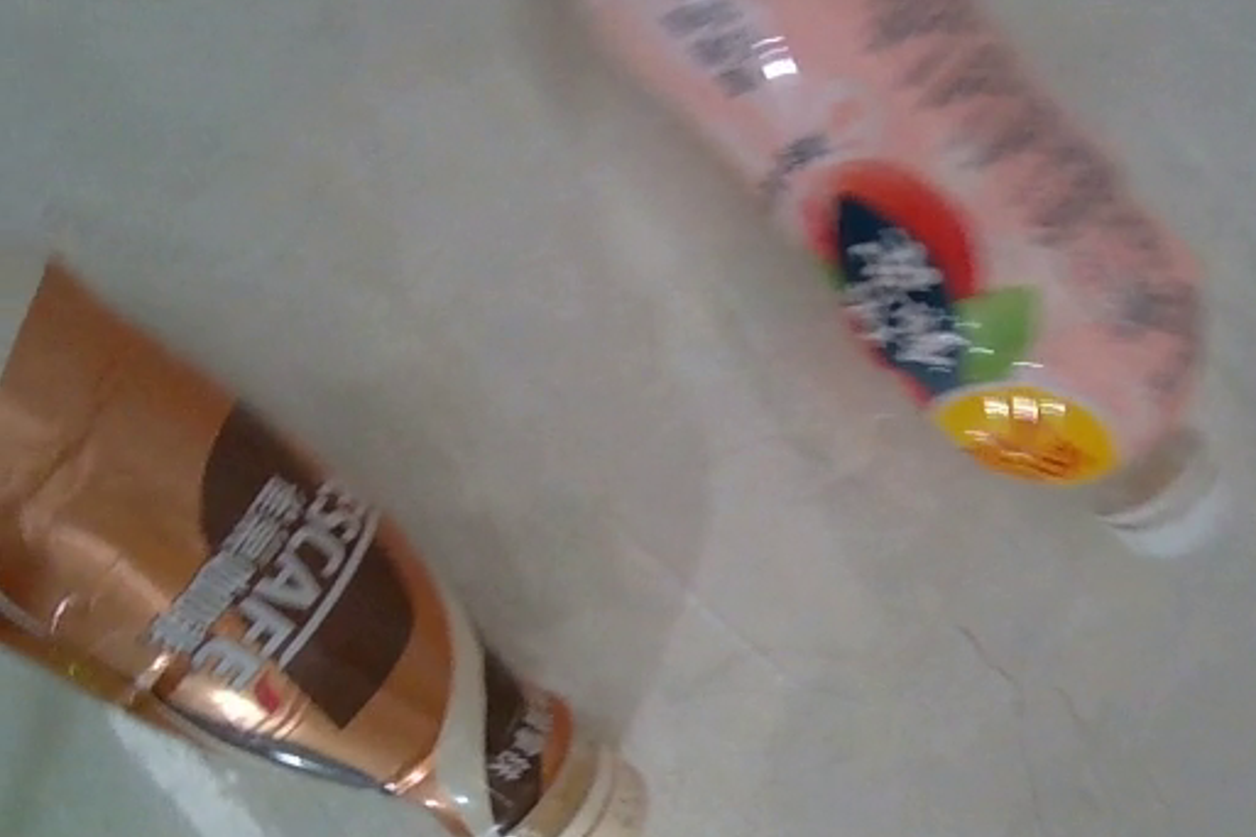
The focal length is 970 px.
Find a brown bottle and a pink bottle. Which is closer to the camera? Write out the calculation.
Brown bottle: at (241, 603), depth ≈ 16.0 cm
Pink bottle: at (938, 221), depth ≈ 19.5 cm
Depths: 16.0 < 19.5
Answer: brown bottle
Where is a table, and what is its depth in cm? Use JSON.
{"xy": [975, 777], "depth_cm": 28.5}
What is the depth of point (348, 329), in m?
0.211
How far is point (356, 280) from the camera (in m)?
0.210
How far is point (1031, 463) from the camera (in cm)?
22.3
